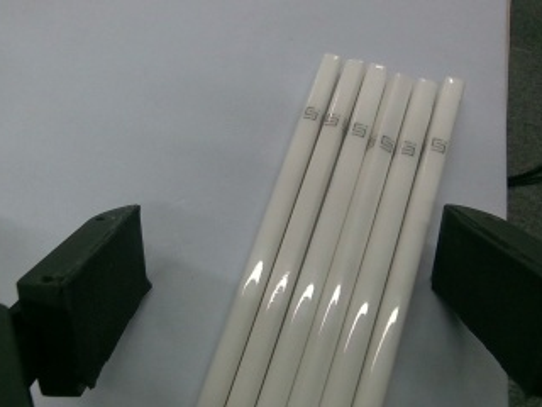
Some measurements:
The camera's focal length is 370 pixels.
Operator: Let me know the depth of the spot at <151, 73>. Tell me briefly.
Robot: 13.5 cm from the camera.
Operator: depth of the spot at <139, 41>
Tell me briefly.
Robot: 14.3 cm from the camera.
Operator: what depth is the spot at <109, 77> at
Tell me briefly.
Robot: 13.4 cm.
